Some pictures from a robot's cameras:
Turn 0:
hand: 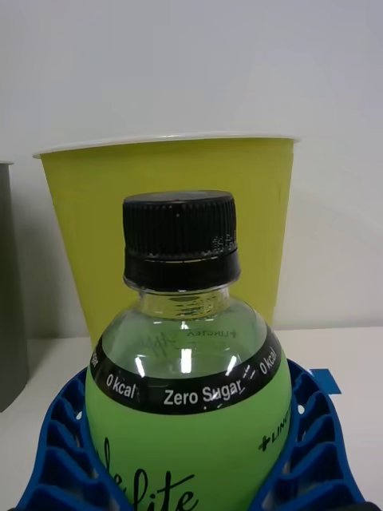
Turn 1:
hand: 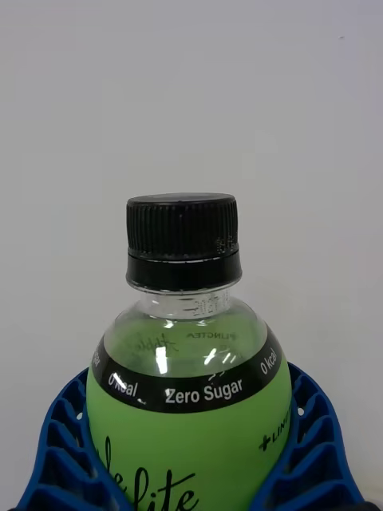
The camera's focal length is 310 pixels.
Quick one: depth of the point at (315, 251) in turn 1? The point at (315, 251) in turn 1 sits about 23 cm away.
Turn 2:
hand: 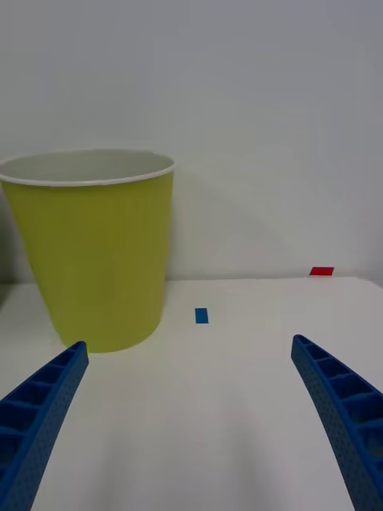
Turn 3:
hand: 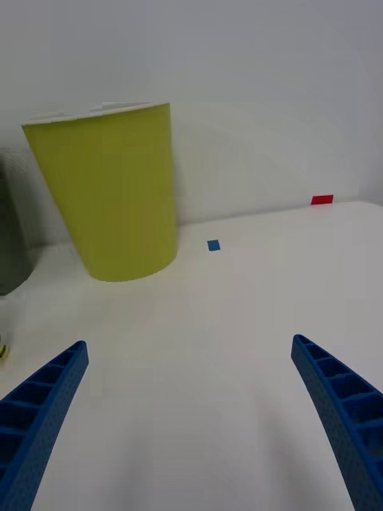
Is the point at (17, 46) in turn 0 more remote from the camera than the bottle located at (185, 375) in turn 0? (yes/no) yes
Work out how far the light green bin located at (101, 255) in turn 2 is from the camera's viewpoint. The light green bin located at (101, 255) in turn 2 sits about 34 cm away.
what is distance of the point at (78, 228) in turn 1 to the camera Its depth is about 27 cm.
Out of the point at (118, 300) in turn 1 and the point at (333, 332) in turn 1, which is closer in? The point at (333, 332) in turn 1 is closer to the camera.
